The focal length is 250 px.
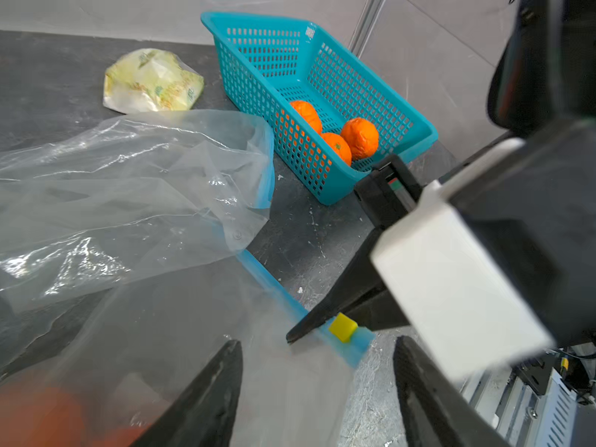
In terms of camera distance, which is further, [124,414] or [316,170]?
[316,170]

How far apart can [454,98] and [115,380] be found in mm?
850

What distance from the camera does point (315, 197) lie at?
0.386 m

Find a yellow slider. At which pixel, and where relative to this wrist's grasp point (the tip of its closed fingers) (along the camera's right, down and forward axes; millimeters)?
(342, 326), offset (12, -3, 17)

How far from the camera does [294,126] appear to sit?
331 mm

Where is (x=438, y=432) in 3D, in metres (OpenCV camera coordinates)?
(0.038, 0.052, 0.065)

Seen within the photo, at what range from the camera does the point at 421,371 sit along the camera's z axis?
7.5 cm

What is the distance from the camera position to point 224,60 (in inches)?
15.57

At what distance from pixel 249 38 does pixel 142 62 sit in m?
0.187

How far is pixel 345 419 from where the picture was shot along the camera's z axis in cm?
24.4

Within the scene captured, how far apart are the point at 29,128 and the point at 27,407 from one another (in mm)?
276

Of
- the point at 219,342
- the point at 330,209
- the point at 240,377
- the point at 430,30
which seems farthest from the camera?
the point at 430,30

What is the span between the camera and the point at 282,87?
531mm

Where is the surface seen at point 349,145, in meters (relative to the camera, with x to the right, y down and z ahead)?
(0.092, -0.129, 0.426)

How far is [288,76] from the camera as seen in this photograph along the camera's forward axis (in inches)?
21.49

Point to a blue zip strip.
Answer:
[272, 282]

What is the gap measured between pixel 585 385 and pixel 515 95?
1.611ft

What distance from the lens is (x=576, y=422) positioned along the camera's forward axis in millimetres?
310

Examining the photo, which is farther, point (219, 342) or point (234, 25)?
point (234, 25)
